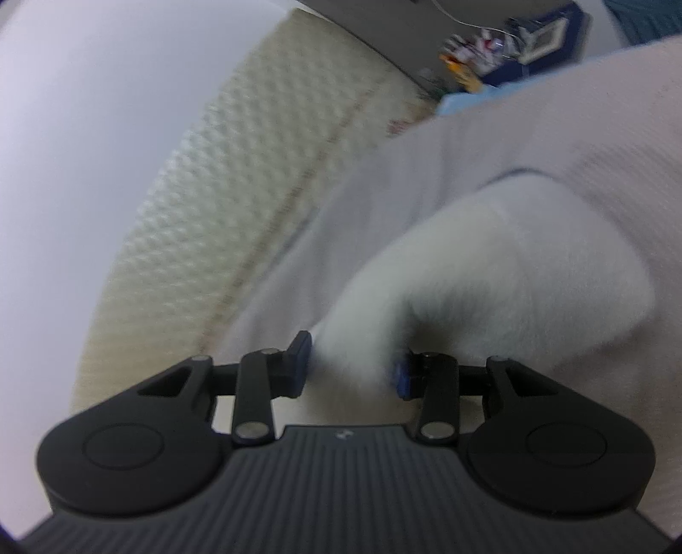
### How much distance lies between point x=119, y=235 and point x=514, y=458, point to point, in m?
1.099

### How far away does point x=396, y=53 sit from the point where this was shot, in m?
0.757

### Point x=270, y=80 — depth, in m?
0.728

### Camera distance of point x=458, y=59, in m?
0.742

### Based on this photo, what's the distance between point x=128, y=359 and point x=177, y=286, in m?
0.341

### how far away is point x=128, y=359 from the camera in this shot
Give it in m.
0.816

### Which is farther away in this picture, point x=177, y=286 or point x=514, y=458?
point x=177, y=286

